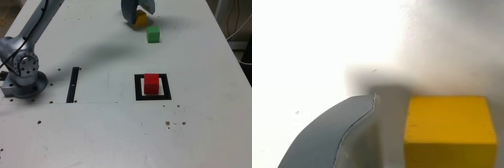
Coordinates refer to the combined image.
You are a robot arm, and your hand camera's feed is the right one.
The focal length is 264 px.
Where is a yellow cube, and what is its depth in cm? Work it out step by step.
Location: (451, 146)
Edge pixels: (404, 145), (496, 150)
Size in pixels = √((496 − 404)² + (150 − 145)²) = 92 px
Physical size ≈ 3.9 cm
Distance = focal length × physical size / size in pixels = 264 × 3.9 / 92 = 11.2 cm
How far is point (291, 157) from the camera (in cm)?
8.6
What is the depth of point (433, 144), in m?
0.12
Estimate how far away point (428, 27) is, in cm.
12.8
